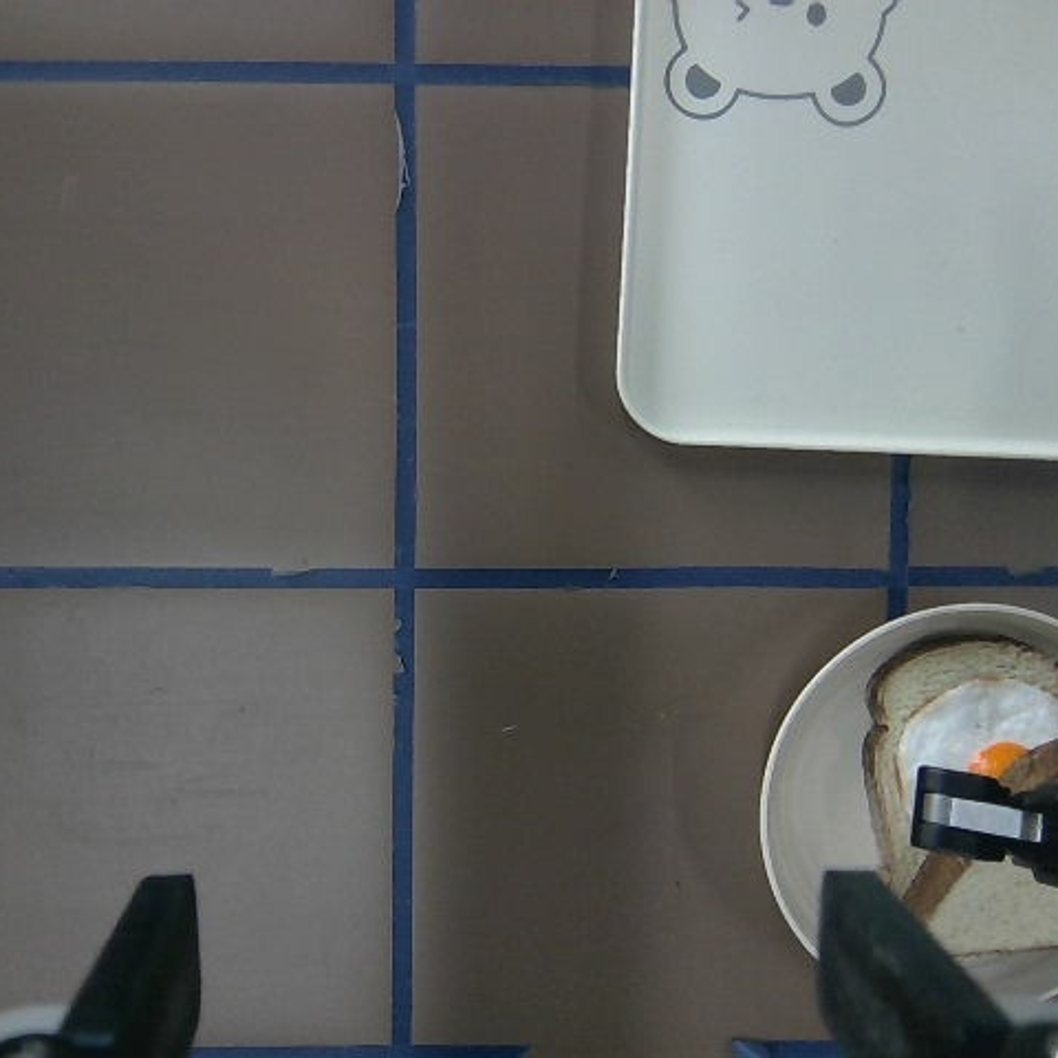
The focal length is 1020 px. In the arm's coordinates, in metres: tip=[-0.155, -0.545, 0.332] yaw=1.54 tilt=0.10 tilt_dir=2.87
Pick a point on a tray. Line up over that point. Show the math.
Tray: at (871, 188)
Spot straight below the gripper: (435, 643)
Gap right in the picture ≈ 0.210 m
Gap up in the picture ≈ 0.214 m
Picture right, in the arm's axes = (cos(yaw), sin(yaw)) = (cos(1.54), sin(1.54)) = (0.031, 1.000)
Picture up, in the arm's axes = (-sin(yaw), cos(yaw)) = (-1.000, 0.031)
Move = gap right × picture right + gap up × picture up = 0.210 × (0.031, 1.000) + 0.214 × (-1.000, 0.031) = (-0.207, 0.217) m
New position = tip + move = (-0.155, -0.545) + (-0.207, 0.217) = (-0.362, -0.328) m
Distance to move = √((-0.207)² + 0.217²) = 0.300 m
Already lined up (within 0.02 m)? 0.300 ≥ 0.02, so no
